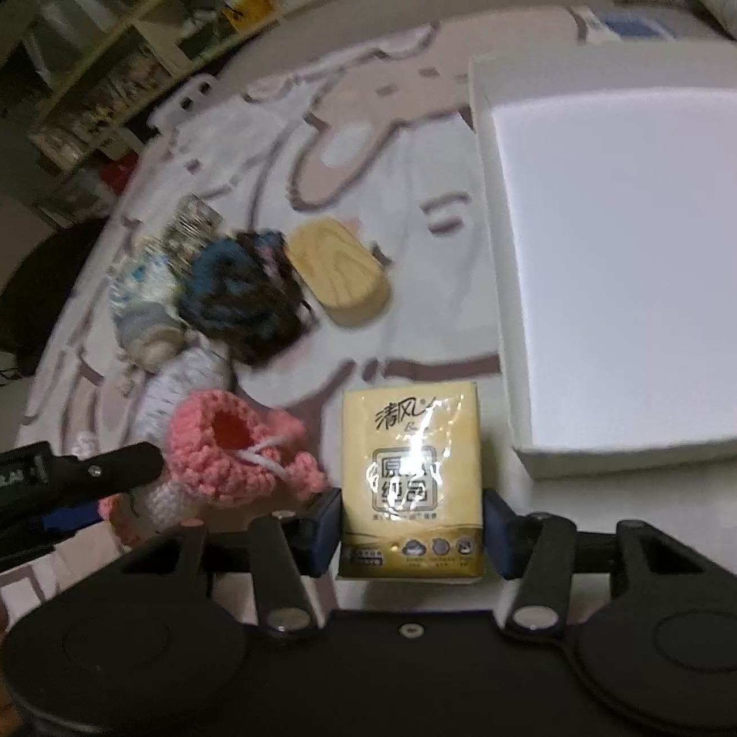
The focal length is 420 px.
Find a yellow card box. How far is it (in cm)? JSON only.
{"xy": [411, 441], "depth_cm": 13.0}
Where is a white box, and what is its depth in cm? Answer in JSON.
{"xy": [672, 195], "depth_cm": 20.2}
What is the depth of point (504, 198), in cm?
23.2
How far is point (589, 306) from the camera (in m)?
0.196
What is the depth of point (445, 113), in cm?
30.3
